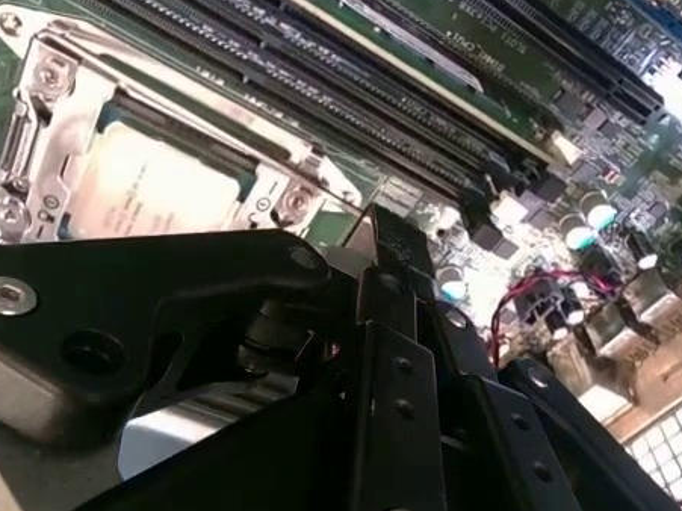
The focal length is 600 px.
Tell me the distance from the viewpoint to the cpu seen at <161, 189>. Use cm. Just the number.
16.7
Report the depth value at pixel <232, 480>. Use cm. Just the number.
6.8
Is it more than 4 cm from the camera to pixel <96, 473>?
yes
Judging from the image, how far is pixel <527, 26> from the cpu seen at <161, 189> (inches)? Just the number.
4.1
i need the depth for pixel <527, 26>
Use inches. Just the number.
5.7
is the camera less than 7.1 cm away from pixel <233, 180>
no
